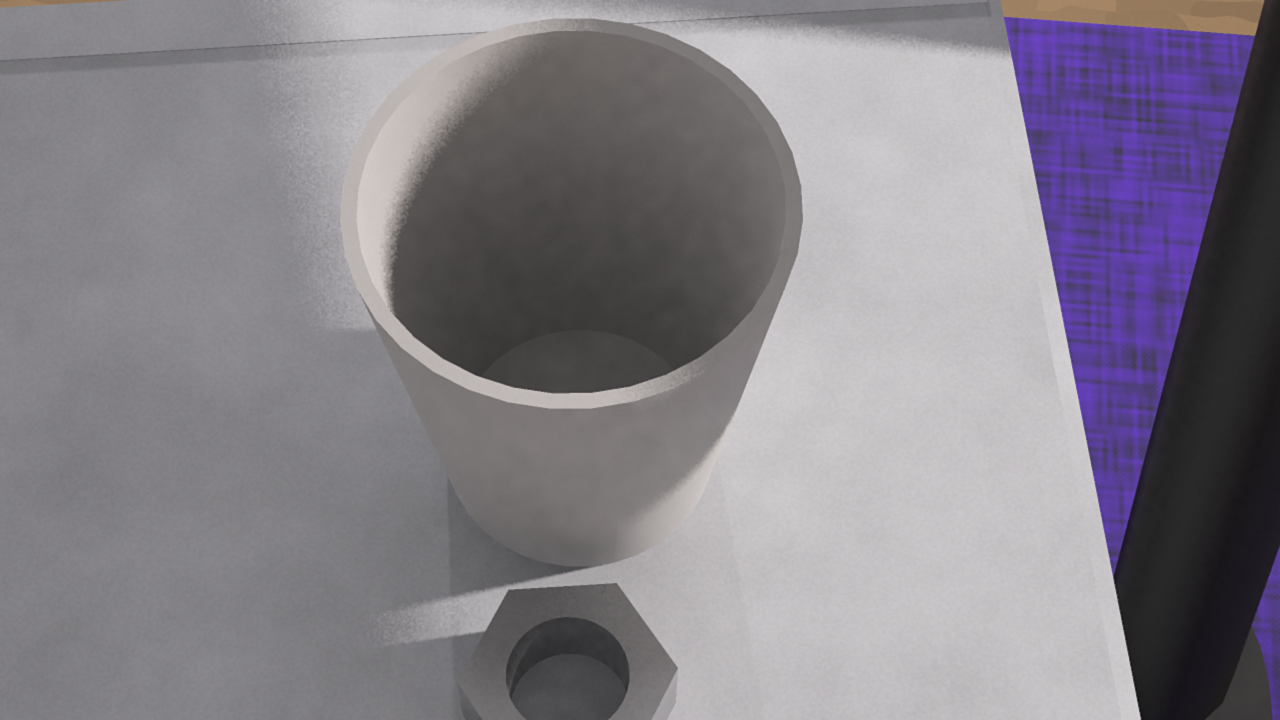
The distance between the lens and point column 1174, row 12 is 219.3 centimeters.
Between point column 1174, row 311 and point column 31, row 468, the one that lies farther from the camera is point column 1174, row 311.
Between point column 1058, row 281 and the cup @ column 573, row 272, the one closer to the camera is the cup @ column 573, row 272.
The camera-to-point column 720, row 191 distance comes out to 44.6 centimeters.
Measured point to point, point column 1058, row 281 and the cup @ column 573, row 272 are 65.8 centimeters apart.
